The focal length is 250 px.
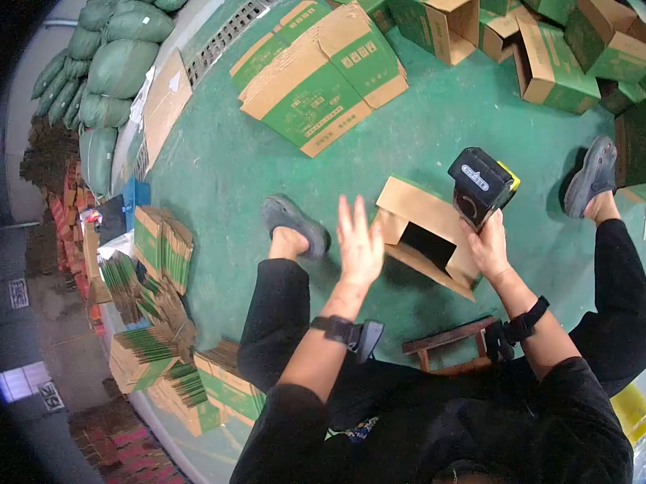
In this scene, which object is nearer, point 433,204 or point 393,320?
point 433,204

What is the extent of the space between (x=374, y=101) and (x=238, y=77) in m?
0.43

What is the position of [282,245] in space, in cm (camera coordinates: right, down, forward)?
(-10.5, 1.0, 64.1)

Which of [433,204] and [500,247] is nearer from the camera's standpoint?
[500,247]

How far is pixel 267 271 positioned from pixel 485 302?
1.829 ft

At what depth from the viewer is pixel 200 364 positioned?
0.85m

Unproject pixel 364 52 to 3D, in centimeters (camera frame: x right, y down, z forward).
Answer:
(8.4, -45.0, 45.7)

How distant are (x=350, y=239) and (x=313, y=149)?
1.365 ft

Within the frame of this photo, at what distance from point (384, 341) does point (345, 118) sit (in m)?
0.64

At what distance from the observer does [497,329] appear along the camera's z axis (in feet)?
0.98

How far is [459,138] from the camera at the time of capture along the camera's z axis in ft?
1.72

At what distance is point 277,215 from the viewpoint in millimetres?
711

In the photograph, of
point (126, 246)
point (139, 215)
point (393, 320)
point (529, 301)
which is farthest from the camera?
point (126, 246)

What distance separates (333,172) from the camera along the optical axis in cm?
69.4

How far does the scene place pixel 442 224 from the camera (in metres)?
0.38

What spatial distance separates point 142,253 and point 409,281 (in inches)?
48.42

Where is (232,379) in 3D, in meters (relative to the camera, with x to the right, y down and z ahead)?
(-0.341, 0.491, 0.759)

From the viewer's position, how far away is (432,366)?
570 mm

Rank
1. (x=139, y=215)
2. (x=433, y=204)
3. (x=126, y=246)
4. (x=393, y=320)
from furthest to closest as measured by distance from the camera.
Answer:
(x=126, y=246) > (x=139, y=215) > (x=393, y=320) > (x=433, y=204)

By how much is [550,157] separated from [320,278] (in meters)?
0.74

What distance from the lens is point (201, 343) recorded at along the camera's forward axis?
1.17 metres

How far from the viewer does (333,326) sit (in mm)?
334
